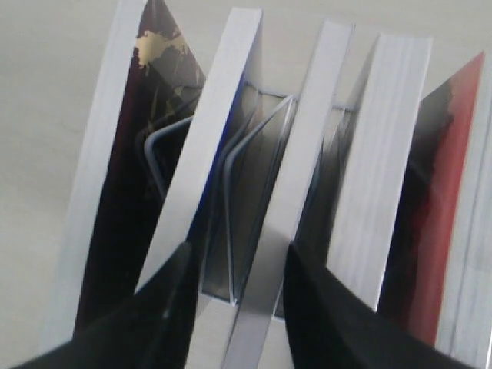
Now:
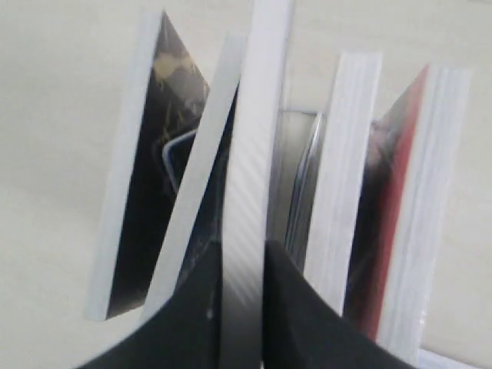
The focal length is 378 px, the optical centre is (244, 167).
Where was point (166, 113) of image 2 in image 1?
[152, 102]
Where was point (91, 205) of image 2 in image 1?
[70, 201]
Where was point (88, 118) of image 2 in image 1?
[65, 104]
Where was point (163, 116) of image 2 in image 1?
[148, 106]
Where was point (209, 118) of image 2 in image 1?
[207, 110]
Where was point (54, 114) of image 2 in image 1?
[27, 99]
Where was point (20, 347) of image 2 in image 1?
out of view
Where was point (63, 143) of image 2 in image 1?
[38, 131]
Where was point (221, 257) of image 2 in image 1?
on the gripper
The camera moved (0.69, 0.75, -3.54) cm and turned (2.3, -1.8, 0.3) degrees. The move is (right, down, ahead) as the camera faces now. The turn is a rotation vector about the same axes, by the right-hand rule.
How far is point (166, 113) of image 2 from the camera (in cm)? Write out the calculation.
Match in image 1: (152, 102)
Lens distortion: small
With the camera's turn undone = (152, 102) rotated by (-2.3, 1.8, -0.3) degrees = (165, 118)
Shift in y = 118 - 113 = 5 px, too small to triangulate
Depth ≈ 20.6 cm
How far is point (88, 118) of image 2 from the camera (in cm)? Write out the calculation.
Match in image 1: (65, 104)
Lens distortion: small
With the camera's turn undone = (65, 104) rotated by (-2.3, 1.8, -0.3) degrees = (80, 121)
Shift in x = 80 - 88 = -8 px, too small to triangulate
Depth ≈ 42.9 cm
